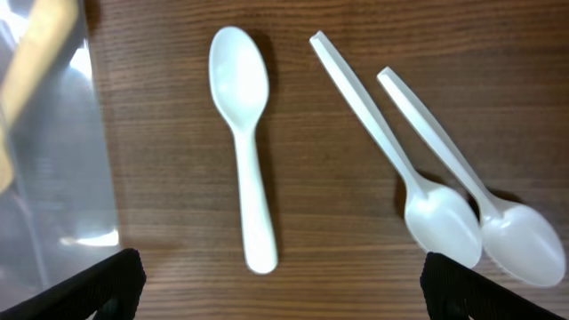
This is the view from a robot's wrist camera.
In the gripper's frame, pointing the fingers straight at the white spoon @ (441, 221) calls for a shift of 0.097 m right and 0.037 m down.
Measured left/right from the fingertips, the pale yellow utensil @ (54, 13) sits 0.123 m left.
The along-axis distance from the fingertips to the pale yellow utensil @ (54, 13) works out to 0.101 m.
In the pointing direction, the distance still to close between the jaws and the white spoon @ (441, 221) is 0.073 m.
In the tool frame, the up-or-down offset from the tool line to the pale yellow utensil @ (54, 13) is 0.078 m up.
